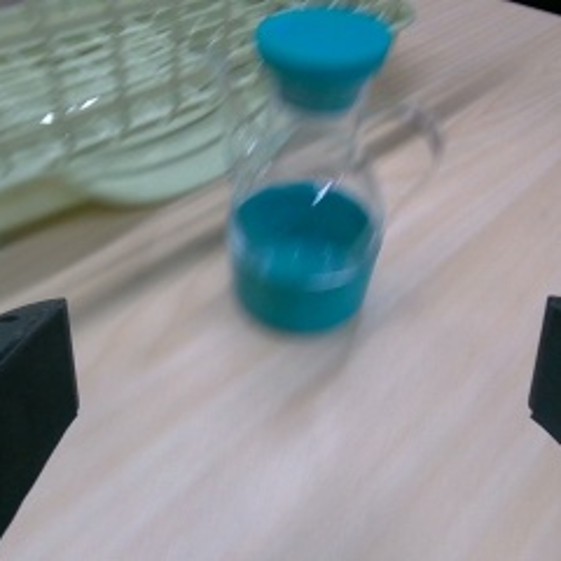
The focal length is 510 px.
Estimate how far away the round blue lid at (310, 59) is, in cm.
15.5
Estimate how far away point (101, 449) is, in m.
0.189
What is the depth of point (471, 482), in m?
0.182
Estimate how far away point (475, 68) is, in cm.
41.5
